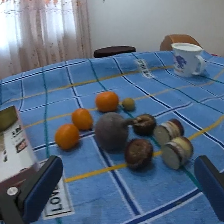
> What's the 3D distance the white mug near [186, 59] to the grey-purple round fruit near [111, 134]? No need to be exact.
37 cm
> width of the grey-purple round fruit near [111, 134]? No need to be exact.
5 cm
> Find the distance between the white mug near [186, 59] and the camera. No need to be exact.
44 cm
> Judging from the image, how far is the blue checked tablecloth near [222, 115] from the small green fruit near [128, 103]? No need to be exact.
18 cm
